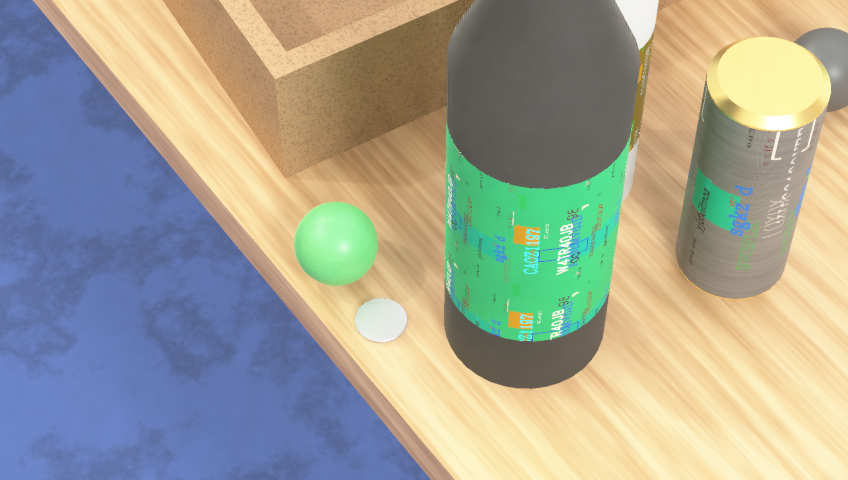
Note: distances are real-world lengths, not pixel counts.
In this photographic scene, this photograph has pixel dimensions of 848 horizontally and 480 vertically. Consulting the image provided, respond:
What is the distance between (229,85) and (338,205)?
0.12 metres

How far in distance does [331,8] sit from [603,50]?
32.2cm

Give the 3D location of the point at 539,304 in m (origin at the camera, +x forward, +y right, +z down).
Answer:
(0.810, 0.050, 0.028)

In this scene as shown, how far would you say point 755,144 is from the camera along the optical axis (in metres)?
0.80

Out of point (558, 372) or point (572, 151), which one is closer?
point (572, 151)

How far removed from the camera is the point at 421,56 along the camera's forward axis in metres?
0.93

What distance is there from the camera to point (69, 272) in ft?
6.23

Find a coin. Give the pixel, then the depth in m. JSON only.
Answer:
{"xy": [381, 320], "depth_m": 0.886}

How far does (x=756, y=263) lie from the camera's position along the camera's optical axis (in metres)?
0.87

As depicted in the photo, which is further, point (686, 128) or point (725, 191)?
point (686, 128)

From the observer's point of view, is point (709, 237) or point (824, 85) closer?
point (824, 85)

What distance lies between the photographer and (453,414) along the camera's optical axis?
0.86 m

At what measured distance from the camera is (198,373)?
1.83 metres

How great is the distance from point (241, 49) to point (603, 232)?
0.22 m

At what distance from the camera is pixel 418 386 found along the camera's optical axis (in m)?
0.87

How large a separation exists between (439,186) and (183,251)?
1.01 metres

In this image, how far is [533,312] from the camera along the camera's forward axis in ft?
2.67

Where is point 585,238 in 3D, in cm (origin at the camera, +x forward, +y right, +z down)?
(78.1, 6.7, -0.1)
